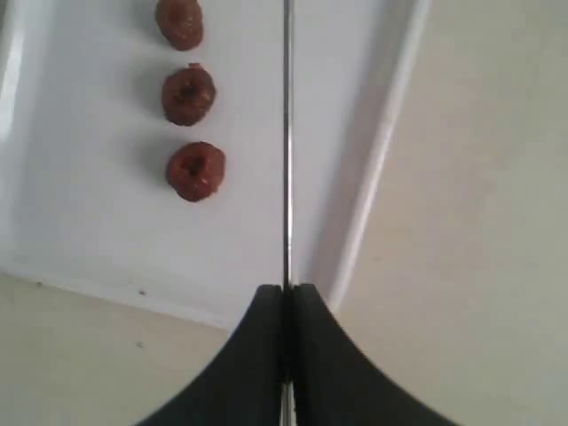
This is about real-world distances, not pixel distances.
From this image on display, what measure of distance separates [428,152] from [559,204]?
0.07m

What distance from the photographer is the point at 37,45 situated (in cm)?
22.0

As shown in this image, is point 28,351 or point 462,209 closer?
point 462,209

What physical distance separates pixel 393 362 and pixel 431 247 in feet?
0.20

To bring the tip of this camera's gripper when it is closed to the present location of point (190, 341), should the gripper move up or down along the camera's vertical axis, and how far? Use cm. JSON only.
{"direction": "down", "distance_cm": 4.2}

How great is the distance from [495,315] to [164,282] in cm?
16.5

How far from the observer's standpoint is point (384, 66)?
8.11 inches

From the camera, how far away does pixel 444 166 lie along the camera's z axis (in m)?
0.21

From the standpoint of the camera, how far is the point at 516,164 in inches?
8.20

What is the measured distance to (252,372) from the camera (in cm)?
7.5

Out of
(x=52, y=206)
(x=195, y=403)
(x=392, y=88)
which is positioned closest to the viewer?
(x=195, y=403)

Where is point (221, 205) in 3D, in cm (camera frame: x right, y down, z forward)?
(-3.1, 0.5, 22.0)

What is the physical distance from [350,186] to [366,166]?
0.01 m

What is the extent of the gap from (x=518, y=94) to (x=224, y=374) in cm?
19.3

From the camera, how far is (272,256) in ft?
0.72

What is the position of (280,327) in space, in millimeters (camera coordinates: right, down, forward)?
(-1, 28, 93)

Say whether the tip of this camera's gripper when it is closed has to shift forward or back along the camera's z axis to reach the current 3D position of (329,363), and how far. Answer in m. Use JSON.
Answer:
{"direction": "back", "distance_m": 0.042}

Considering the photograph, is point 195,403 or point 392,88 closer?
point 195,403

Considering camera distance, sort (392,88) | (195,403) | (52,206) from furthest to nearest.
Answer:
(52,206) > (392,88) > (195,403)

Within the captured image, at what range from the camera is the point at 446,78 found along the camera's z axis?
0.21 metres

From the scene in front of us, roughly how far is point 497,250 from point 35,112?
239mm

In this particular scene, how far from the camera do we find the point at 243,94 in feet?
0.70

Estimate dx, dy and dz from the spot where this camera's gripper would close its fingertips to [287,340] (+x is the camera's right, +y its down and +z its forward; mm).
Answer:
(0, 1, -16)

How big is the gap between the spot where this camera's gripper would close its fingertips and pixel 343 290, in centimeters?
9.7

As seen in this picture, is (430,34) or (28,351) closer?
(430,34)

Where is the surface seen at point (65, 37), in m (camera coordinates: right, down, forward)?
(-0.108, -0.079, 0.220)

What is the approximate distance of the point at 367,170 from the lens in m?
0.21
